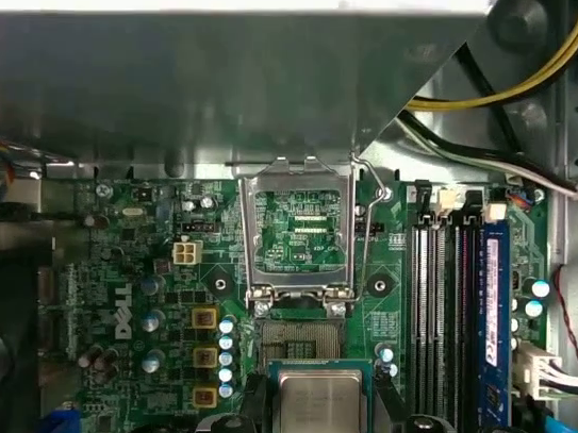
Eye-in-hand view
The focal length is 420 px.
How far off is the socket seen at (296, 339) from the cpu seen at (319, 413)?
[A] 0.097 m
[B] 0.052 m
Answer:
B
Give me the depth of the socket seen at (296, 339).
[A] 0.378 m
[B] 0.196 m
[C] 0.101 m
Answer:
B
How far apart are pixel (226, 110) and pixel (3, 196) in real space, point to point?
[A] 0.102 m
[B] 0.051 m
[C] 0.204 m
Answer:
A
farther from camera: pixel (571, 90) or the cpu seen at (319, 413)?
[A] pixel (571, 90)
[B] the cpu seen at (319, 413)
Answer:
A
